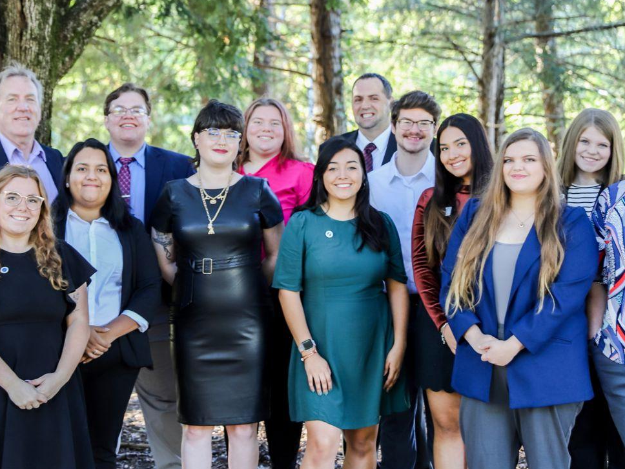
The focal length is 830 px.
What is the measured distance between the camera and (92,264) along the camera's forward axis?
13.1 ft

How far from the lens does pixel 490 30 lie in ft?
34.4

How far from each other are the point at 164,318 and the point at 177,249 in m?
0.71

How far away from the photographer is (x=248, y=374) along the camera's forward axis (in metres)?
4.09

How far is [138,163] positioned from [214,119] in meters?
0.86

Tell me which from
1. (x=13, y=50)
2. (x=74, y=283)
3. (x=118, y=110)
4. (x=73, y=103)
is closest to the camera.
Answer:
(x=74, y=283)

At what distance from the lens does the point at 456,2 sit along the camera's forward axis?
13354 millimetres

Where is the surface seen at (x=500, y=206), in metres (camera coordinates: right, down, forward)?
(0.83, -0.12, 3.76)

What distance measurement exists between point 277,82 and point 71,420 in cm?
1288

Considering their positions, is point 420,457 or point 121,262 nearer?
point 121,262

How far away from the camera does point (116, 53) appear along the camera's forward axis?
10.9 meters

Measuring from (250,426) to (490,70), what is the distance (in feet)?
24.9

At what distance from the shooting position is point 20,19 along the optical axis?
228 inches

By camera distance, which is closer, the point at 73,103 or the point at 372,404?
the point at 372,404

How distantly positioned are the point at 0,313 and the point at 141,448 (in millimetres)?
2872

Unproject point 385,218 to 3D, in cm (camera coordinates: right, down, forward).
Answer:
(36, -8, 416)

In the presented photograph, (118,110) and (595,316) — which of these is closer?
(595,316)

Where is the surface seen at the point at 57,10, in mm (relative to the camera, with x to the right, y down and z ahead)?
(-1869, -1639, 5961)

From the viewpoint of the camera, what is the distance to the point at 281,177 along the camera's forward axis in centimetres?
470

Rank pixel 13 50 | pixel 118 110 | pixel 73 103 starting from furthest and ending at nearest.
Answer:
1. pixel 73 103
2. pixel 13 50
3. pixel 118 110

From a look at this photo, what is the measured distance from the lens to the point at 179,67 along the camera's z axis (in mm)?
13065

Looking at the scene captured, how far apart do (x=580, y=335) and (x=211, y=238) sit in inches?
68.8

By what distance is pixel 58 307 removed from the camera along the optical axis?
3.53m
